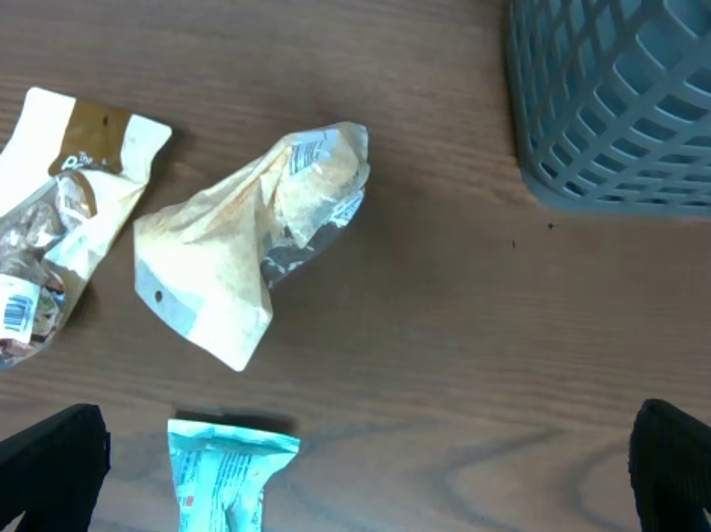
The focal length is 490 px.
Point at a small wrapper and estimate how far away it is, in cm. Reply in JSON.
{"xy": [220, 245], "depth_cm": 31.5}
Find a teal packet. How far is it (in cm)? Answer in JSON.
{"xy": [226, 457], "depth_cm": 29.3}
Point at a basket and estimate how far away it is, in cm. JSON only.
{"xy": [663, 76], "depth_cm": 24.0}
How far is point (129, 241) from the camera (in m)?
0.371
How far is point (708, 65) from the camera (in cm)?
22.2
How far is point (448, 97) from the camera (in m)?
0.441
